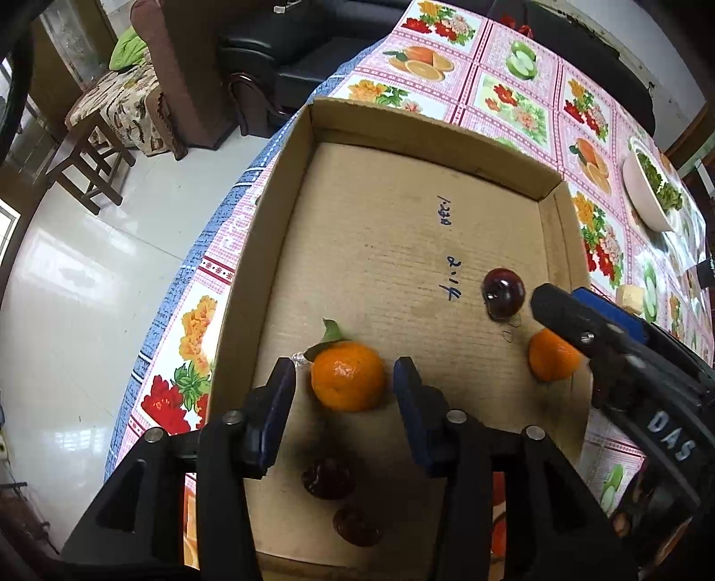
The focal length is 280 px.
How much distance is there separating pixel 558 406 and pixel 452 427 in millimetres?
133

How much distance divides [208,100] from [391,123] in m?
1.193

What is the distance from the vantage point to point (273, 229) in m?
0.147

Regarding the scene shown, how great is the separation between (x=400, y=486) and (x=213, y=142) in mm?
1462

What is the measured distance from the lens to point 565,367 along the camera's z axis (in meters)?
0.119

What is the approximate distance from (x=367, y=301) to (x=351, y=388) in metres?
0.056

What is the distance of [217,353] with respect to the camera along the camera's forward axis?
0.109 m

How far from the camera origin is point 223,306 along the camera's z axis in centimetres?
15.2

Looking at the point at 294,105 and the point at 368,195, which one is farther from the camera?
the point at 294,105

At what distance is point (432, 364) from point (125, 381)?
125.1 centimetres

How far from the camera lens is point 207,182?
1098 millimetres

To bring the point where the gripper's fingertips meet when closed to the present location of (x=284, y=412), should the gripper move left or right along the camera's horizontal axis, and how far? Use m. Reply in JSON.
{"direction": "left", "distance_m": 0.022}

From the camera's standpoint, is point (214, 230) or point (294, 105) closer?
point (214, 230)

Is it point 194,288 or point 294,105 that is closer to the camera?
point 194,288

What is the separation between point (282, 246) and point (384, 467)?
5.57 inches

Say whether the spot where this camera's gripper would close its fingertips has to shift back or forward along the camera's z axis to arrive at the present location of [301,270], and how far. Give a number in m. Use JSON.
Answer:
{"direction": "forward", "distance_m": 0.027}

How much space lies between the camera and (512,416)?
0.139 m

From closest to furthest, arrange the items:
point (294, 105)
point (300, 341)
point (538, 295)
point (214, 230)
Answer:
point (538, 295) → point (300, 341) → point (214, 230) → point (294, 105)

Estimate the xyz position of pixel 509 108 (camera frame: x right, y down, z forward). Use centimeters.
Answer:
(18.6, -20.8, 21.6)

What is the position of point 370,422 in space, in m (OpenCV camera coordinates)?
(0.014, 0.070, 0.137)

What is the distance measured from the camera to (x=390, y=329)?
151mm

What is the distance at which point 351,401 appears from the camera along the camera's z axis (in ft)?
0.371

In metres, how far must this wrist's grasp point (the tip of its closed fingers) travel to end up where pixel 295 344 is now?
0.032

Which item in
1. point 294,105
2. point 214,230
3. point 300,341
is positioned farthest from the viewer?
point 294,105

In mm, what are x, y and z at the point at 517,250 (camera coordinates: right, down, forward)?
(125, -31, 170)

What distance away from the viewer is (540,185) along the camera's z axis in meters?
0.168

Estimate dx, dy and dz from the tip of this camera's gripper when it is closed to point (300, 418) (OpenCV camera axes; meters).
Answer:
(-0.023, 0.033, 0.006)
